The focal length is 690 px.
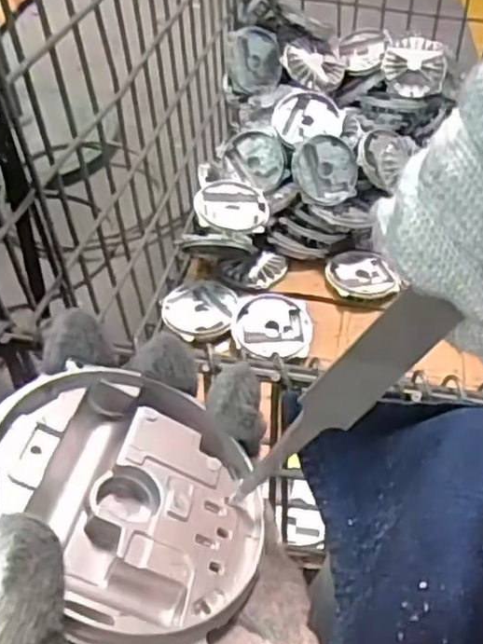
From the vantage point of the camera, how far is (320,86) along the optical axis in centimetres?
121.3

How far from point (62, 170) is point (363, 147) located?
20.81 inches

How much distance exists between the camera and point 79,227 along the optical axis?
2.579 ft

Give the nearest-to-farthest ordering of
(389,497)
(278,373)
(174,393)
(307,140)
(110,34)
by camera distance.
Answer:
(174,393), (389,497), (278,373), (110,34), (307,140)

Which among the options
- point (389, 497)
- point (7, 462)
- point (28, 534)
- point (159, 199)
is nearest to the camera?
point (28, 534)

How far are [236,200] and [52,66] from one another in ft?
1.435

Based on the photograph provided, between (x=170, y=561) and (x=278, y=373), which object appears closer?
(x=170, y=561)

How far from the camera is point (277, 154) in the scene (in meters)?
1.133

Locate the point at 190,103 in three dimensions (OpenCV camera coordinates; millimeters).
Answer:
(-74, -335, 1085)

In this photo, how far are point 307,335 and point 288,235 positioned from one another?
0.654ft

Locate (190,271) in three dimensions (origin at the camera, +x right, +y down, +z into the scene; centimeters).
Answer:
(-7.3, -7.7, 107.4)

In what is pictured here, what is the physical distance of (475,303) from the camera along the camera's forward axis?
20.2 centimetres

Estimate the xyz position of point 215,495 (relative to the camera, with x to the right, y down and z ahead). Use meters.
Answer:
(-0.009, 0.069, 0.277)

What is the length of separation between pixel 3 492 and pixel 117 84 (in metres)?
0.661

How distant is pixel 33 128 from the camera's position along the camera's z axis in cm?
70.0

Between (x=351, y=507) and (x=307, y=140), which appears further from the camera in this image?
(x=307, y=140)

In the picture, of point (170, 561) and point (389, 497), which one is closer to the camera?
point (170, 561)

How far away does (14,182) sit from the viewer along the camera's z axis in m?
0.653

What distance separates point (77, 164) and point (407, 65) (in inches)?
27.37

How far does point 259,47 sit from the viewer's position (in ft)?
4.064

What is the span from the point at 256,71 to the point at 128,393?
1.057 metres

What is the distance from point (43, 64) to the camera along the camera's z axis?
0.676 metres

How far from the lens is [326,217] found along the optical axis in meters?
1.070
